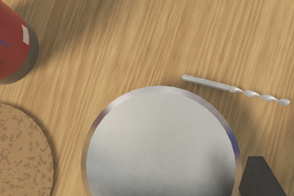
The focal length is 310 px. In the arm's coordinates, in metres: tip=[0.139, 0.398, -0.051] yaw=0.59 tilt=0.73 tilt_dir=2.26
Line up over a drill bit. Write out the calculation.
Drill bit: pixel (232, 89)
Going straight down, the gripper lands at: (119, 163)
Gap right in the image ≈ 0.066 m
Gap up in the image ≈ 0.043 m
Image right, in the arm's axes = (cos(yaw), sin(yaw)) = (cos(0.59), sin(0.59)) = (0.831, 0.556)
Image up, in the arm's axes = (-sin(yaw), cos(yaw)) = (-0.556, 0.831)
Move = gap right × image right + gap up × image up = 0.066 × (0.831, 0.556) + 0.043 × (-0.556, 0.831) = (0.031, 0.072) m
Target = tip + move = (0.139, 0.398) + (0.031, 0.072) = (0.170, 0.470) m
Distance to move = √(0.031² + 0.072²) = 0.078 m
Lined up before the move (within 0.02 m)? 0.078 ≥ 0.02, so no
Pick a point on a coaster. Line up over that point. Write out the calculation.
Coaster: pixel (2, 152)
Going straight down, the gripper lands at: (119, 163)
Gap right in the image ≈ -0.081 m
Gap up in the image ≈ 0.003 m
Image right, in the arm's axes = (cos(yaw), sin(yaw)) = (cos(0.59), sin(0.59)) = (0.831, 0.556)
Image up, in the arm's axes = (-sin(yaw), cos(yaw)) = (-0.556, 0.831)
Move = gap right × image right + gap up × image up = -0.081 × (0.831, 0.556) + 0.003 × (-0.556, 0.831) = (-0.069, -0.043) m
Target = tip + move = (0.139, 0.398) + (-0.069, -0.043) = (0.070, 0.355) m
Distance to move = √((-0.069)² + (-0.043)²) = 0.081 m
Lined up before the move (within 0.02 m)? 0.081 ≥ 0.02, so no
